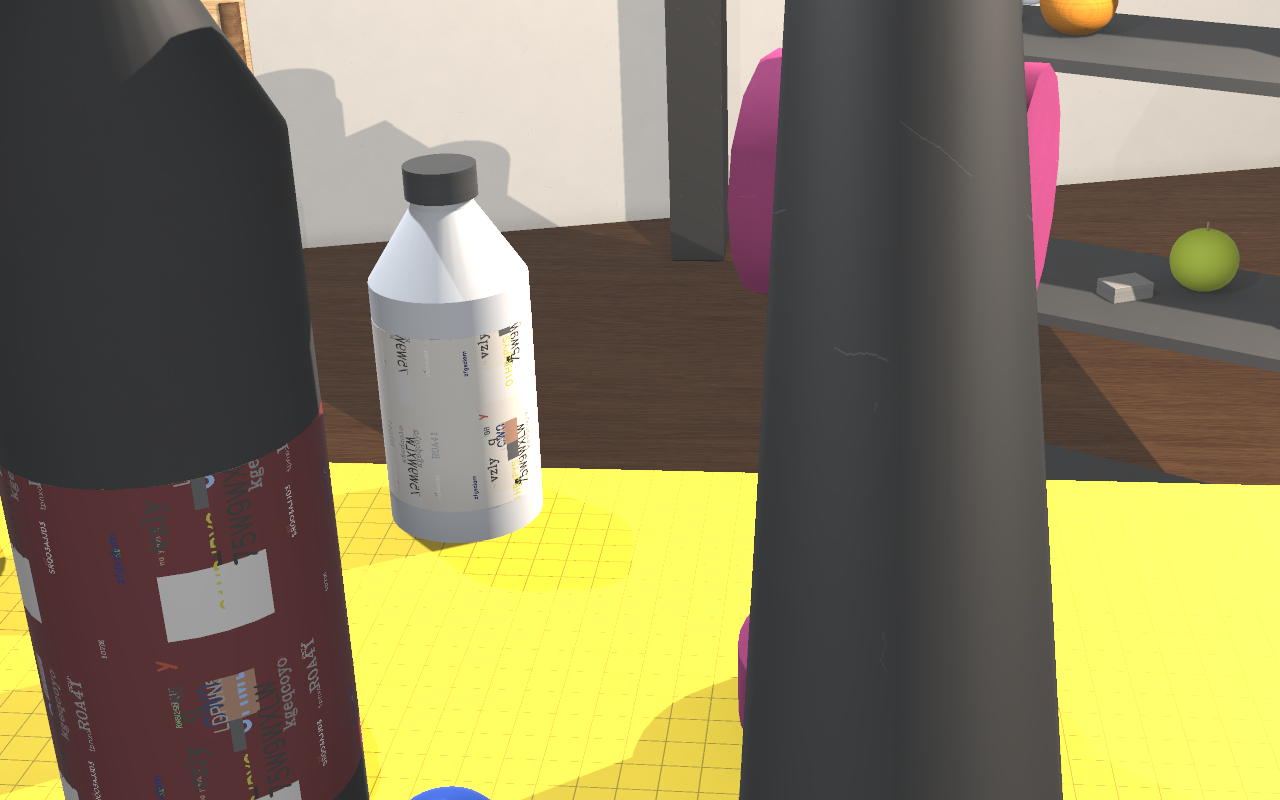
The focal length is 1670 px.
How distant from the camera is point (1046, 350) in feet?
10.39

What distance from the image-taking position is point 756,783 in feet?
0.96

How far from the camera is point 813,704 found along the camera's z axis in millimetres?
290

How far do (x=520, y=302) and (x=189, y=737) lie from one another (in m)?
0.28

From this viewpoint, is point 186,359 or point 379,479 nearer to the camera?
point 186,359

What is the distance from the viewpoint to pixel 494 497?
70.2 centimetres

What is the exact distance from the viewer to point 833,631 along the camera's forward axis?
0.971 ft

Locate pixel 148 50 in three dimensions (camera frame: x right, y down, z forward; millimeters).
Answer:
(-116, -83, 395)

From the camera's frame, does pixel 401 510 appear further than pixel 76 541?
Yes

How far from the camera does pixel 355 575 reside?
685 millimetres

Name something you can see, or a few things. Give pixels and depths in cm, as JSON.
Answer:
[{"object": "bottle", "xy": [455, 363], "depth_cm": 67.3}]

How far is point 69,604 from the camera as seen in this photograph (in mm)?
436

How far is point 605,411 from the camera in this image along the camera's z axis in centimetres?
297.9

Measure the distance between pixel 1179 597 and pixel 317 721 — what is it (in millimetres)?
349

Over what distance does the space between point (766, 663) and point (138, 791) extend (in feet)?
0.75

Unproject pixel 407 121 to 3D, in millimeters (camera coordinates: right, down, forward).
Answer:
(-526, -631, 3781)

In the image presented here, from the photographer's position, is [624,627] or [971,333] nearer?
[971,333]

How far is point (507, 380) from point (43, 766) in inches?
9.10
